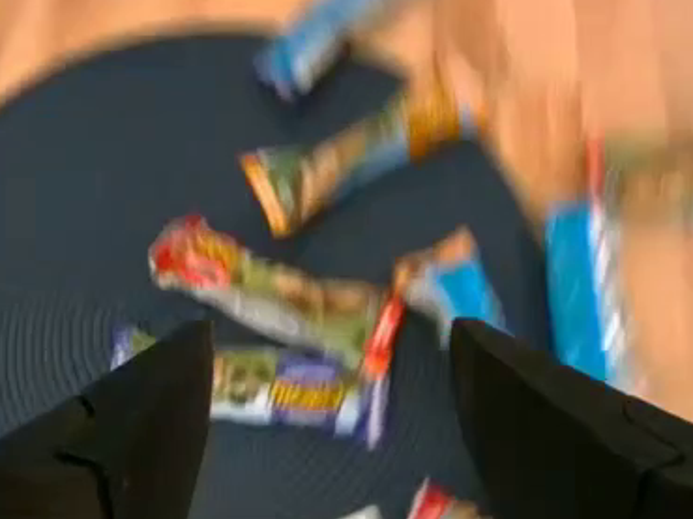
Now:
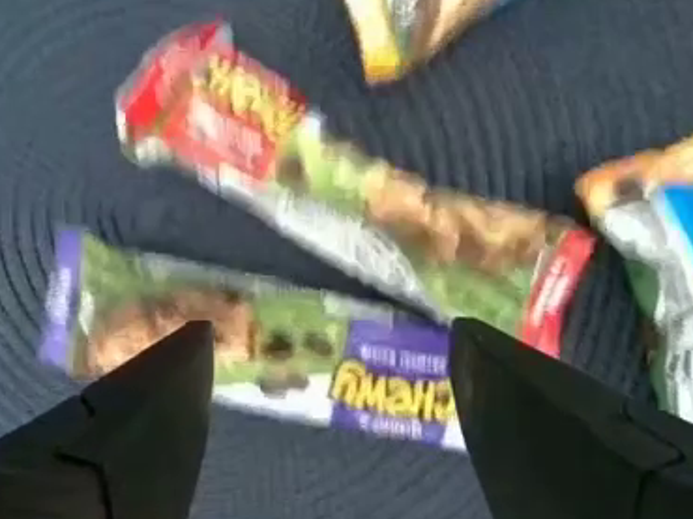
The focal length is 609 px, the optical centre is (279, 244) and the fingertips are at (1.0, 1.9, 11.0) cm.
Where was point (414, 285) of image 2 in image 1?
[306, 334]
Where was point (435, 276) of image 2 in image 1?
[316, 327]
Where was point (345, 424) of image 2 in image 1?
[278, 417]
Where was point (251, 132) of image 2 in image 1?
[217, 263]
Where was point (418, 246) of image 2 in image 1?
[305, 311]
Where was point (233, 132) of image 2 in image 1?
[208, 264]
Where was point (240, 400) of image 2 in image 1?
[218, 409]
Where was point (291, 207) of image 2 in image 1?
[241, 302]
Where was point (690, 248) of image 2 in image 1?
[451, 296]
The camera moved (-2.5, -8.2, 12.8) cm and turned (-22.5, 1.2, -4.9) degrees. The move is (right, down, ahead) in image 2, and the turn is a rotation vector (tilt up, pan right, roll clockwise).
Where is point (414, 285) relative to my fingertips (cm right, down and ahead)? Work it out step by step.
In image 1: (306, 334)
Lens distortion: small
Corrected for the turn = (306, 334) rotated by (22.5, -1.2, 4.9) degrees = (296, 93)
Disparity in y = 93 - 285 = -192 px
Pixels from centre = 93 - 244 = -151 px
Depth = (focal length * move down - pixels from centre * move ahead) / disparity = (609 * (-8.2) - (-151) * 12.8) / (-192) = (-4993.8 - (-1932.8)) / (-192) = -3061 / (-192) = 15.9 cm
Right of the camera = (x - centre x) * depth / focal length = (414 - 279) * 15.9 / 609 = 3.5 cm
Down from the camera = (y - centre y) * depth / focal length = (285 - 244) * 15.9 / 609 = 1.1 cm
Offset = (right, down, depth) - fingertips = (3.5, 1.1, 15.9) - (1.0, 1.9, 11.0) = (2.5, -0.8, 4.9) cm
Would closing now pinch that exact spot? no
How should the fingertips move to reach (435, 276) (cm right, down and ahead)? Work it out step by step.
In image 1: (316, 327)
Lens distortion: small
Corrected for the turn = (316, 327) rotated by (22.5, -1.2, 4.9) degrees = (307, 87)
Disparity in y = 87 - 276 = -189 px
Pixels from centre = 87 - 244 = -157 px
Depth = (focal length * move down - pixels from centre * move ahead) / disparity = (609 * (-8.2) - (-157) * 12.8) / (-189) = (-4993.8 - (-2009.6)) / (-189) = -2984.2 / (-189) = 15.8 cm
Right of the camera = (x - centre x) * depth / focal length = (435 - 279) * 15.8 / 609 = 4.0 cm
Down from the camera = (y - centre y) * depth / focal length = (276 - 244) * 15.8 / 609 = 0.8 cm
Offset = (right, down, depth) - fingertips = (4.0, 0.8, 15.8) - (1.0, 1.9, 11.0) = (3.0, -1.1, 4.8) cm
Would closing now pinch that exact spot? no
